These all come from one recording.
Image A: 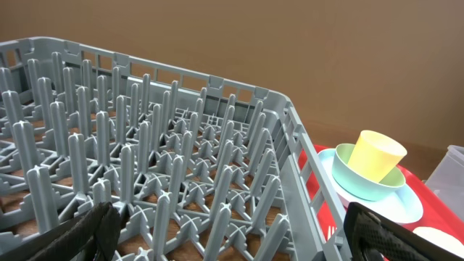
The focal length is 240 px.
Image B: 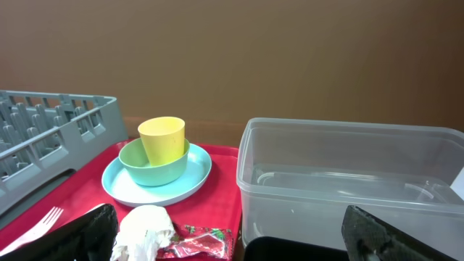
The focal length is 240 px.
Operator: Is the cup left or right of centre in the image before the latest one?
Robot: Right
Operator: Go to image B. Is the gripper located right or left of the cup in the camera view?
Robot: Right
